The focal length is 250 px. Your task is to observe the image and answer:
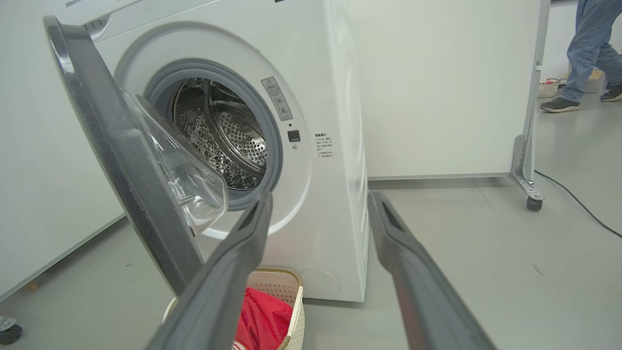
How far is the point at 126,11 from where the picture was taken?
1.272 ft

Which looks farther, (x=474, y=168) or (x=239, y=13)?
(x=474, y=168)

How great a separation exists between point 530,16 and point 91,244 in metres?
2.09

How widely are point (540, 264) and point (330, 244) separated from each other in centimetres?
59.0

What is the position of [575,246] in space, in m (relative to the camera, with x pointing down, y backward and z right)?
(0.204, -0.667, 0.754)

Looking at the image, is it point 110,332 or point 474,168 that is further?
point 474,168

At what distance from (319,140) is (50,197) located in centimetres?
121.7

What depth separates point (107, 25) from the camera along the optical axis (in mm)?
409

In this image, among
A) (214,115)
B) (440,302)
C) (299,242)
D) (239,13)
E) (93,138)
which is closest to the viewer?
(440,302)

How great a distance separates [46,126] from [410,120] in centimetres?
151.2

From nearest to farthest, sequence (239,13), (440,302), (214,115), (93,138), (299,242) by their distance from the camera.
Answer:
1. (440,302)
2. (93,138)
3. (239,13)
4. (299,242)
5. (214,115)

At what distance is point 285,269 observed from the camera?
1.968 ft

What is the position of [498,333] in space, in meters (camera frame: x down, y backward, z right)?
(0.337, -0.504, 0.399)

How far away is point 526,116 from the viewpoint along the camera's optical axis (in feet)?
2.92

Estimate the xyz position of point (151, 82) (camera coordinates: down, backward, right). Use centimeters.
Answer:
(-18.4, -47.3, -31.8)

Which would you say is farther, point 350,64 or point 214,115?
point 214,115

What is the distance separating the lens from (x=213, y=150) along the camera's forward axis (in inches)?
33.02

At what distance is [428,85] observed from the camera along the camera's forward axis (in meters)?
0.92

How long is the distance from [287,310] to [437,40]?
97.0cm

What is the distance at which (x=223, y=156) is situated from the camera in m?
0.86

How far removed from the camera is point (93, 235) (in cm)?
114.5

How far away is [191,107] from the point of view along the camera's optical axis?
75.1 cm

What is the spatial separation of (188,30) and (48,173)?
41.58 inches
